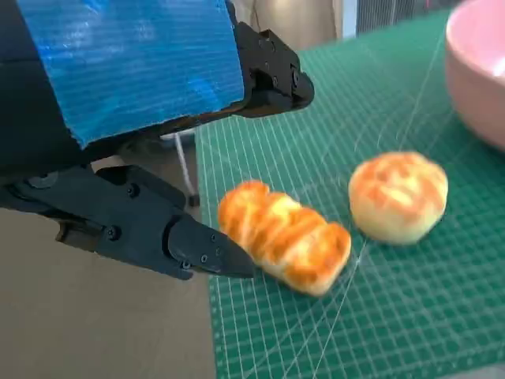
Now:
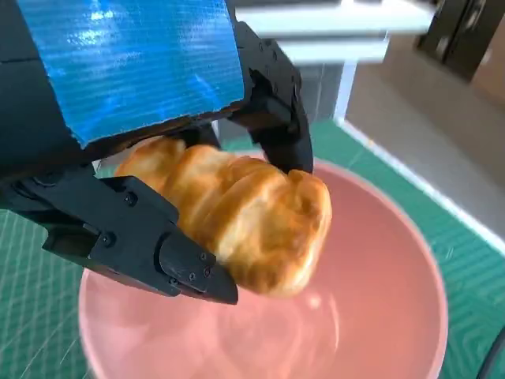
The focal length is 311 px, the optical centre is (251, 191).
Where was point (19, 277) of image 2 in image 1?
[314, 105]
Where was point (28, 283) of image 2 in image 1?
[324, 108]
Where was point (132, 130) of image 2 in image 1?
on the gripper
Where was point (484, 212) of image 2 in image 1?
out of view
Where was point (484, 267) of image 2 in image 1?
out of view
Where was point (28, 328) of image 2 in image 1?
[340, 130]
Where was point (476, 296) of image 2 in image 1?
out of view
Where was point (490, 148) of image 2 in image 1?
out of view
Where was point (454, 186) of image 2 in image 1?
out of view
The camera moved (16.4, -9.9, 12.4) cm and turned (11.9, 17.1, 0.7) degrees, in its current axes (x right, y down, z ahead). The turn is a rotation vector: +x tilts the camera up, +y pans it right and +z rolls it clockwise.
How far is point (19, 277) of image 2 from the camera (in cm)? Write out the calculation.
Same point in image 1: (314, 105)
Lens distortion: small
With the camera's turn undone = (314, 105) rotated by (-11.9, -17.1, -0.7) degrees = (219, 173)
Parallax in x = 219 - 19 = 200 px
Pixels from centre = 219 - 251 = -32 px
Depth = (focal length * move right - pixels from centre * move ahead) / parallax = (311 * 16.4 - (-32) * 12.4) / 200 = (5100.4 - (-396.8)) / 200 = 5497.2 / 200 = 27.5 cm
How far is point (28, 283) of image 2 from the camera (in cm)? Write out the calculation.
Same point in image 1: (324, 108)
Lens distortion: small
With the camera's turn undone = (324, 108) rotated by (-11.9, -17.1, -0.7) degrees = (228, 176)
Parallax in x = 228 - 28 = 200 px
Pixels from centre = 228 - 251 = -23 px
Depth = (focal length * move right - pixels from centre * move ahead) / parallax = (311 * 16.4 - (-23) * 12.4) / 200 = (5100.4 - (-285.2)) / 200 = 5385.6 / 200 = 26.9 cm
